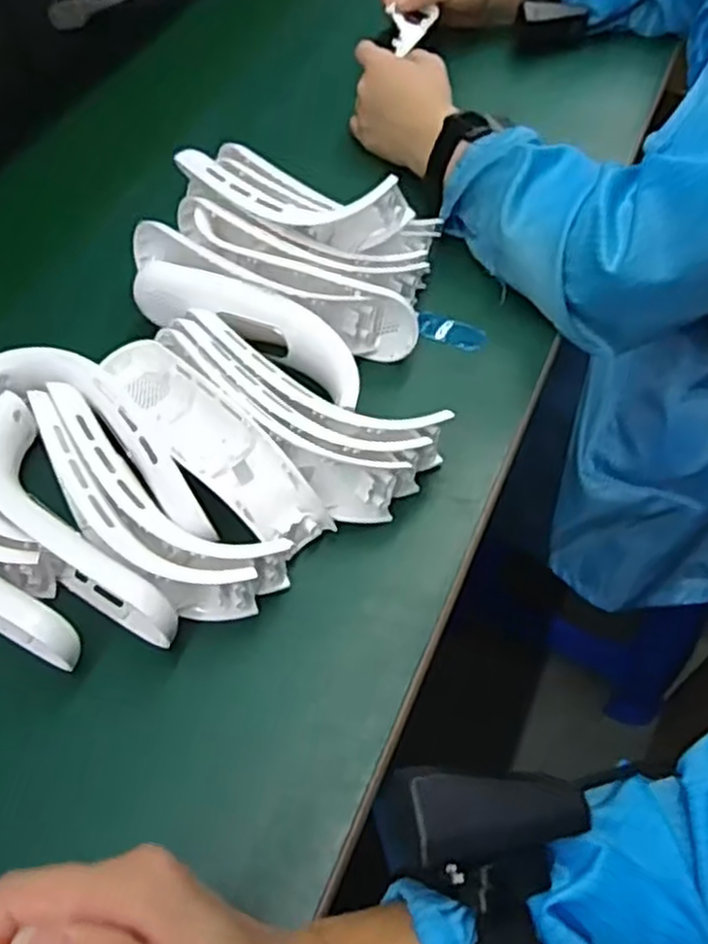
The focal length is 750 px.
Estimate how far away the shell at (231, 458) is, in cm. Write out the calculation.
Opposite edges: (116, 350), (317, 536)
Actual size ≈ 16.9 cm
Apparent size = sqrt((317 - 116)^2 + (536 - 350)^2) = 274 px
Depth = focal length * actual size / apparent size = 750 * 16.9 / 274 = 46.3 cm
